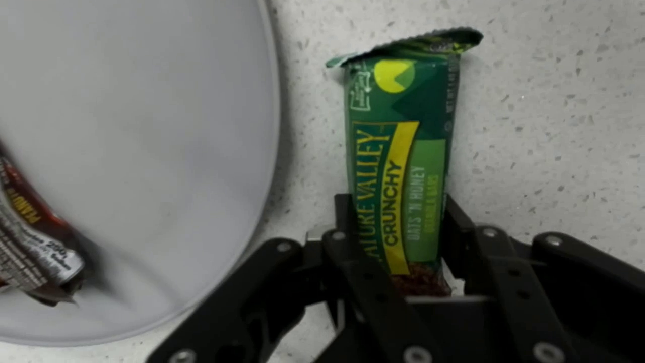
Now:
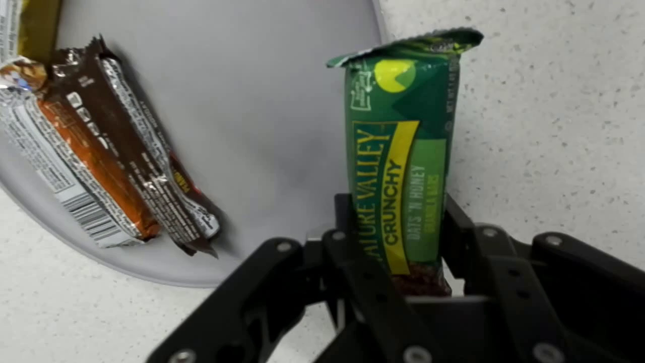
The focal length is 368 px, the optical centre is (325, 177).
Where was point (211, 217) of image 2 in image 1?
[69, 253]
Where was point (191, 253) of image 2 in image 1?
[51, 302]
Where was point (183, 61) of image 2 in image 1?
[9, 46]
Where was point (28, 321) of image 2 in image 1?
out of view
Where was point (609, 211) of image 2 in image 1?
[583, 213]
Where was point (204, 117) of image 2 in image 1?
[50, 120]
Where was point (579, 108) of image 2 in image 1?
[532, 80]
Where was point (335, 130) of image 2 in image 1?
[223, 128]
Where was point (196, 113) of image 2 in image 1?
[38, 116]
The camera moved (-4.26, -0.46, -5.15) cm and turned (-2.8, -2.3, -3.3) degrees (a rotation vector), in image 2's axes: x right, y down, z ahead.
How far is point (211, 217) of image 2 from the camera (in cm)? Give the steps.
In image 1: (69, 253)
Lens distortion: small
Corrected for the turn = (69, 253) rotated by (2.8, 2.3, 3.3) degrees = (89, 219)
Parallax in x = 89 - 211 = -122 px
Pixels from centre = 89 - 325 = -236 px
Depth = (focal length × move right - pixels from centre × move ahead) / parallax = (368 × (-4.26) - (-236) × (-5.15)) / (-122) = (-1567.68 - 1215.4) / (-122) = -2783.08 / (-122) = 22.8 cm
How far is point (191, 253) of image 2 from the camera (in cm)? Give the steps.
In image 1: (51, 302)
Lens distortion: small
Corrected for the turn = (51, 302) rotated by (2.8, 2.3, 3.3) degrees = (71, 264)
Parallax in x = 71 - 191 = -120 px
Pixels from centre = 71 - 325 = -254 px
Depth = (focal length × move right - pixels from centre × move ahead) / parallax = (368 × (-4.26) - (-254) × (-5.15)) / (-120) = (-1567.68 - 1308.1) / (-120) = -2875.78 / (-120) = 24.0 cm
